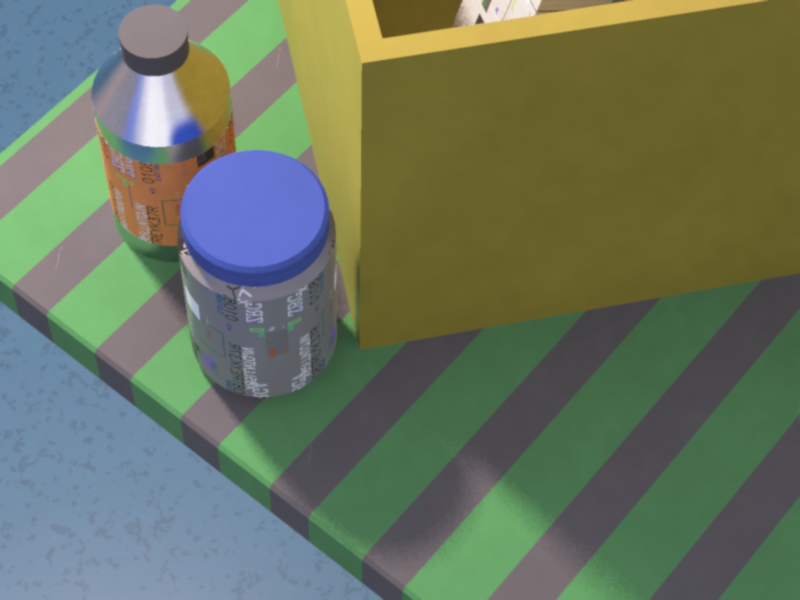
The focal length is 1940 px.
How far is the jar at (259,272) from where the picture was taken?
A) 0.817 meters B) 1.658 meters C) 3.361 meters
A)
Which would the camera see as farther away: pixel (755,190) or pixel (223,30)?
A) pixel (755,190) B) pixel (223,30)
B)
Let me know the depth of the bottle at (158,124).
A) 0.863 meters B) 0.499 meters
A)
Estimate, in the real 3D scene, the distance from pixel (172,89) to the jar at (259,272).
A) 0.059 meters B) 0.100 meters
B)
